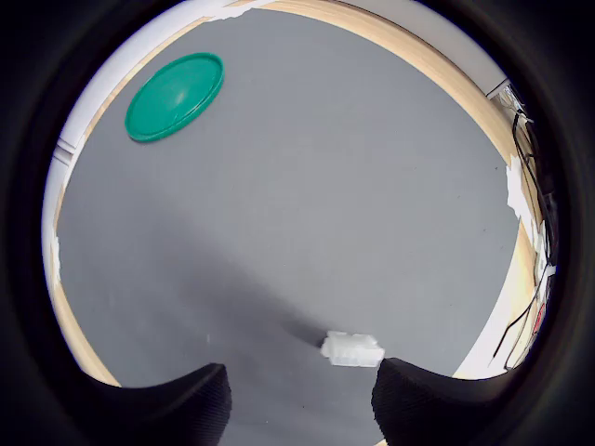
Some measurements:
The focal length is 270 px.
the point at (182, 290) ↔ the lid @ (175, 96) distance (cm): 12.9
the point at (401, 347)/the point at (357, 58) farther from lens: point at (357, 58)
z offset the lid @ (175, 96) from the terminal @ (352, 348) (cm): 3.1
the point at (181, 154) depth estimate (cm): 13.2
the point at (485, 274) camera range (cm): 13.2
camera depth of the point at (182, 290) (cm): 12.4
the point at (212, 210) distance from lens (cm): 13.0
estimated 3D distance, the point at (485, 274) to the terminal @ (352, 348) (cm): 11.5
